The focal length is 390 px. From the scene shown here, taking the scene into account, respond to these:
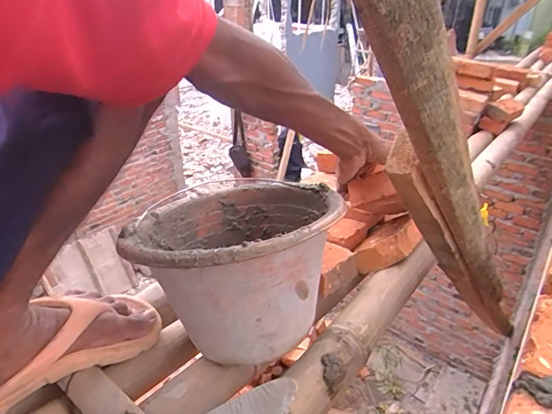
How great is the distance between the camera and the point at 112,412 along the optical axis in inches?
15.60

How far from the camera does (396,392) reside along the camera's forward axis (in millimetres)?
2566

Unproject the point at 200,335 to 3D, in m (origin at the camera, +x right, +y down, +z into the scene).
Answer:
(-0.085, 0.145, 0.452)

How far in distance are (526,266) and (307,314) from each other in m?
2.109

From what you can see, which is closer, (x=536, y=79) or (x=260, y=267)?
(x=260, y=267)

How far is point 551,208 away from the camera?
1.843 m

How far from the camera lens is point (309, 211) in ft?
1.728

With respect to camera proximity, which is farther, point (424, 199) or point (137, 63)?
point (424, 199)

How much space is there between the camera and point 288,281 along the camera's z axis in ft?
1.353

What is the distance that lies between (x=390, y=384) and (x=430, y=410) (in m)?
0.291

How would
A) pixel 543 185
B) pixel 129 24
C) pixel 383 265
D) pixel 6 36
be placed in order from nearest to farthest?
pixel 6 36, pixel 129 24, pixel 383 265, pixel 543 185

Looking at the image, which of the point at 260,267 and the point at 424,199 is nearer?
the point at 260,267

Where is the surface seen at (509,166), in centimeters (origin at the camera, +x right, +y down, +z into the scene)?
(126.4, -21.7, 205.9)

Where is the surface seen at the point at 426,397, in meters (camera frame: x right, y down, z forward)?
(0.979, 1.240, 2.517)

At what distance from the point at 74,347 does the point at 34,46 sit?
1.084 feet

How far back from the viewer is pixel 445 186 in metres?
0.391

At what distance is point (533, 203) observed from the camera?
6.478ft

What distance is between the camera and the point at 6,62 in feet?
0.724

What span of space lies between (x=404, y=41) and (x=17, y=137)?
1.055 feet

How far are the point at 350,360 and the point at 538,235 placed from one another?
1957 mm

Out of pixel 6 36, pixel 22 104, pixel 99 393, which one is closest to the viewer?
pixel 6 36

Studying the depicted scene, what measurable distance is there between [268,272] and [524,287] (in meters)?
2.221

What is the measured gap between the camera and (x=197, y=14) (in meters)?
0.340
